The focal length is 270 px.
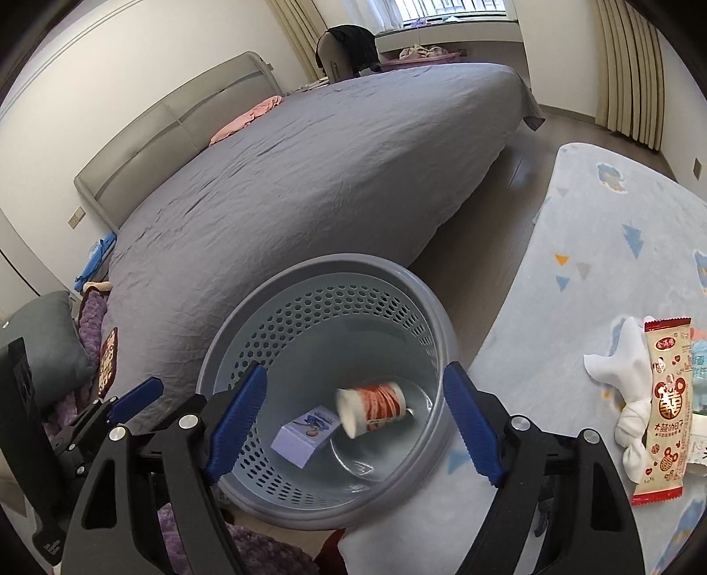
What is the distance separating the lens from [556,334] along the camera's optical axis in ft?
0.571

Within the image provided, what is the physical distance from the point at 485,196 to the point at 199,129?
6.904 feet

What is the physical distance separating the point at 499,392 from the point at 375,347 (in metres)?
0.240

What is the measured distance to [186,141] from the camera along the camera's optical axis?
1.565m

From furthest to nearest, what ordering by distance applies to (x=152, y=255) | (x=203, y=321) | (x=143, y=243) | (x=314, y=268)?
(x=143, y=243)
(x=152, y=255)
(x=203, y=321)
(x=314, y=268)

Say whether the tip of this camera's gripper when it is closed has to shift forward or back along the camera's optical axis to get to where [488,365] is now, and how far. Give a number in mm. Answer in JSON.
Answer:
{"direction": "forward", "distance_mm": 55}

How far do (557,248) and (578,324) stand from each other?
88 mm

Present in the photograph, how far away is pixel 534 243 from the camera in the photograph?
9.02 inches

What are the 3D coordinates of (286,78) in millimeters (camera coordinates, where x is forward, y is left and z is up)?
(2025, 710, 2290)

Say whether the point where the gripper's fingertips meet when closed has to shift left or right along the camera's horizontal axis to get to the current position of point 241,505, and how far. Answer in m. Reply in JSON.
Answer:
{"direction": "left", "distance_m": 0.092}

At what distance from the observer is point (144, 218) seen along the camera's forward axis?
3.311 ft

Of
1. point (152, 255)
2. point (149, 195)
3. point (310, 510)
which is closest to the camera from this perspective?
point (310, 510)

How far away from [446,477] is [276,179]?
0.527m

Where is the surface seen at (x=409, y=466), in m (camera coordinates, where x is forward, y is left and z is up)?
(0.144, -0.034, -0.102)

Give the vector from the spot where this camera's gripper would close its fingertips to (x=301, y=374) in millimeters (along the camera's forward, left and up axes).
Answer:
(259, 81, -71)

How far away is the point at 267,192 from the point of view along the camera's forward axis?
44.9 centimetres

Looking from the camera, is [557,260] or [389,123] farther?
[389,123]

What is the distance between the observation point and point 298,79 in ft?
6.953

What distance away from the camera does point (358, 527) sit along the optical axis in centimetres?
14.4

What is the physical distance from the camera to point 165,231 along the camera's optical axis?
628 millimetres

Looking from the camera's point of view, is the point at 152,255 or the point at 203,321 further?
the point at 152,255

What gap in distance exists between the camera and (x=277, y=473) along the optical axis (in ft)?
0.816

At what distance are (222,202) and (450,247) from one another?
0.725 m

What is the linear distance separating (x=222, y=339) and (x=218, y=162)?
1012 millimetres

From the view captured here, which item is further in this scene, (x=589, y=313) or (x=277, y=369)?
(x=277, y=369)

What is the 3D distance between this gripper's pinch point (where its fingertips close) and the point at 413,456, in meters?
0.072

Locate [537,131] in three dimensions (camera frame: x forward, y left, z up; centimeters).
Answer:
(115.6, -113.6, 106.2)
